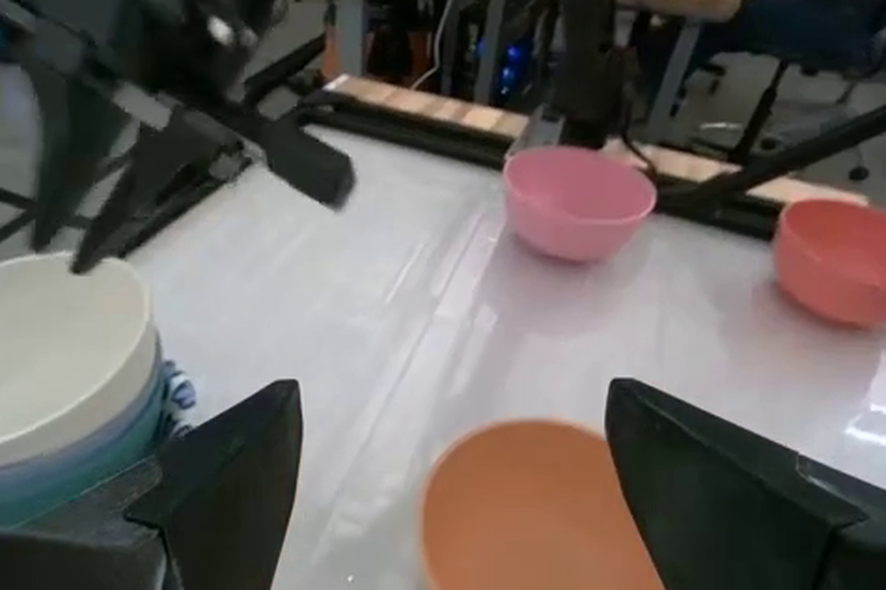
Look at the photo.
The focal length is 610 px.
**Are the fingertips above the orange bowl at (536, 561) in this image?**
Yes.

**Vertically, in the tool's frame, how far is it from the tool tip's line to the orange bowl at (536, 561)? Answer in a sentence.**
Relative to where the jaws point in the wrist view, the orange bowl at (536, 561) is 0.222 meters down.

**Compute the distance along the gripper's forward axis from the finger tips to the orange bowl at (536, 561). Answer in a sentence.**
The forward distance from the fingertips along the tool axis to the orange bowl at (536, 561) is 0.204 meters.

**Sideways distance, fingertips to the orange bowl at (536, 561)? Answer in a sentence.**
The lateral shift required before the jaws line up with the orange bowl at (536, 561) is 0.075 meters right.

